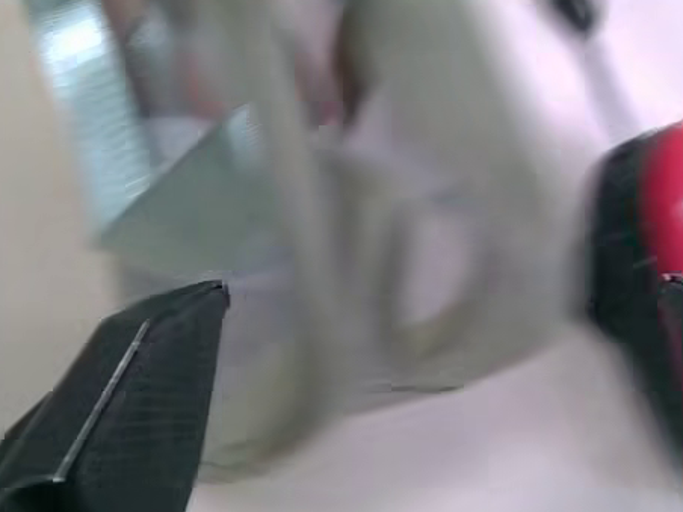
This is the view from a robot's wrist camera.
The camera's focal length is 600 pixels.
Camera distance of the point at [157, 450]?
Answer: About 0.073 metres.
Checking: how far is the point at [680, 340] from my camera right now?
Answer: It's roughly 0.094 metres from the lens.
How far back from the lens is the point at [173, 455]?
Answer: It's about 0.077 metres away.
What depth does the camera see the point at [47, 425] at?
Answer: Looks like 0.062 metres.
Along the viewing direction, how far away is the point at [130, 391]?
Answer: About 0.067 metres.
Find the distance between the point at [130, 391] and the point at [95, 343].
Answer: Roughly 0.010 metres.
